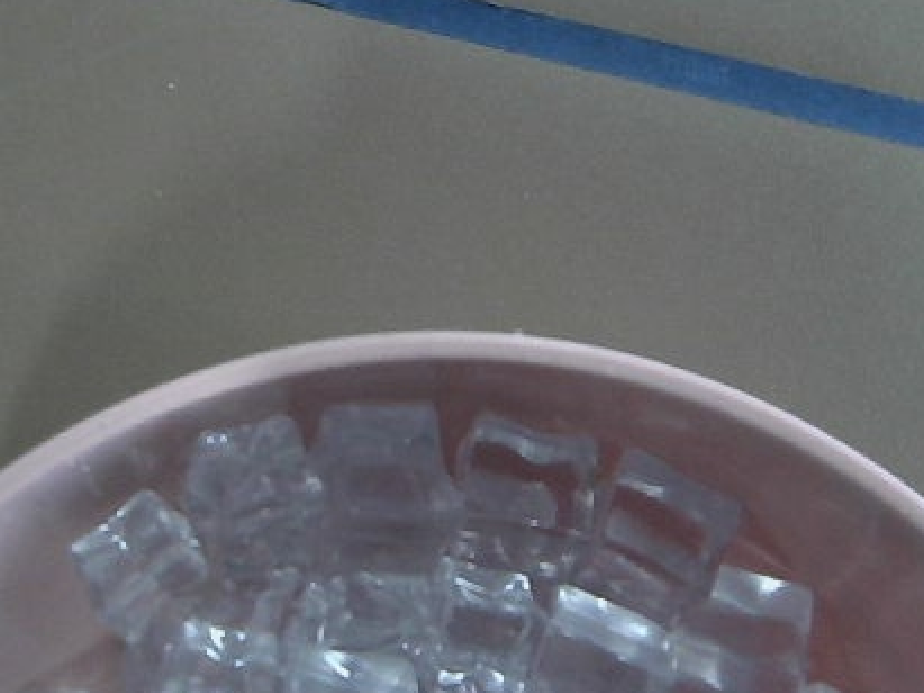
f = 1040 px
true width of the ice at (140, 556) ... 1 in.
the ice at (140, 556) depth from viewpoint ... 7 in.
